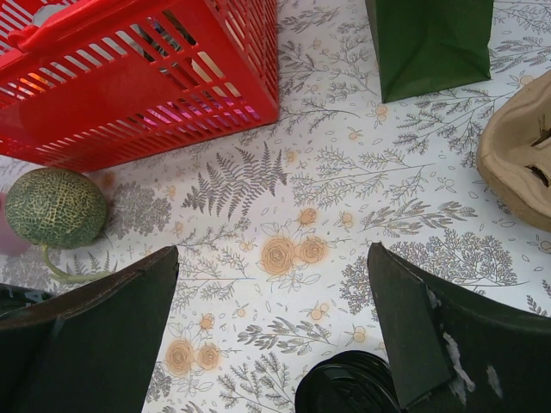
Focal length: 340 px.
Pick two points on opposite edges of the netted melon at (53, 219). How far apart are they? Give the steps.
Actual size ≈ 12.4 cm
Edges: (44, 256), (66, 169)
Apparent size = √((66 − 44)² + (256 − 169)²) = 90 px
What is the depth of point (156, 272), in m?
0.12
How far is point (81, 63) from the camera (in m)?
0.30
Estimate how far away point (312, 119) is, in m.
0.42
